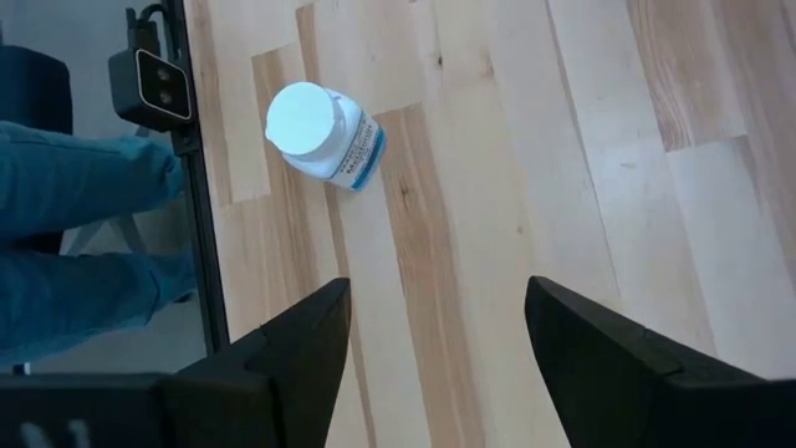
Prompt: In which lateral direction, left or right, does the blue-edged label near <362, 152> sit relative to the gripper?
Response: left

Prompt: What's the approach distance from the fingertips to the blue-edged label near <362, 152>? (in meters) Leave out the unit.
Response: 0.156

